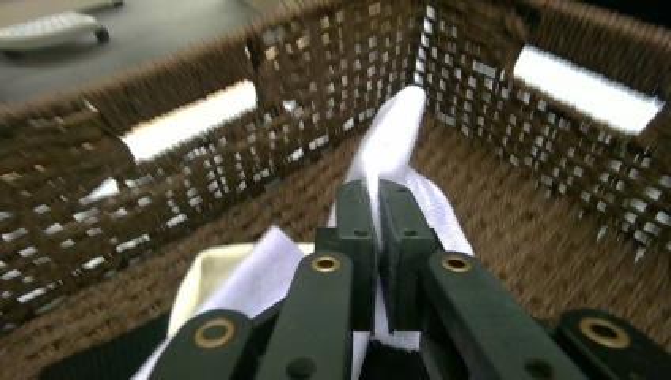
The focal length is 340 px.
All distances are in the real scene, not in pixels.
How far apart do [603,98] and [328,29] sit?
167 mm

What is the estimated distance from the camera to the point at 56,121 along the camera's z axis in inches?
5.78

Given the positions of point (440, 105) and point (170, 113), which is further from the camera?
point (440, 105)

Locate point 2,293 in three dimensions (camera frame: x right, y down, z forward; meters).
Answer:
(-0.174, 0.054, 0.178)

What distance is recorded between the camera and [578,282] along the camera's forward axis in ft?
0.685

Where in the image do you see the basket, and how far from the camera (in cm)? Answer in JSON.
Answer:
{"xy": [159, 220], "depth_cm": 21.1}

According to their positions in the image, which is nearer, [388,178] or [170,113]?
[388,178]

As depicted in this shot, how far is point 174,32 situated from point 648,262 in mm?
1852

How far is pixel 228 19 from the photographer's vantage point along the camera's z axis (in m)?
1.685

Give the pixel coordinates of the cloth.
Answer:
(396, 143)

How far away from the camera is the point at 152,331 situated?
0.176m

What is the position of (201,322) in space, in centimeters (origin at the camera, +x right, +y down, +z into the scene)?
(-2.3, 2.3, 5.8)

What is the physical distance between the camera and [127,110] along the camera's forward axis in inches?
6.38

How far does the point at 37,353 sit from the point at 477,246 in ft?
0.845

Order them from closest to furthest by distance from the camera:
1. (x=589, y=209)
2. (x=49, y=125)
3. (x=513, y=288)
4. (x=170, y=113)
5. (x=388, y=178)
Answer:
1. (x=388, y=178)
2. (x=49, y=125)
3. (x=170, y=113)
4. (x=513, y=288)
5. (x=589, y=209)

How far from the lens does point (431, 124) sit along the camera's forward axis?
295 mm

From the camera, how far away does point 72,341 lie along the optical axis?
0.600ft

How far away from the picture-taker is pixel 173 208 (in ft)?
0.695

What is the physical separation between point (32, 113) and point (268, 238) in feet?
0.363
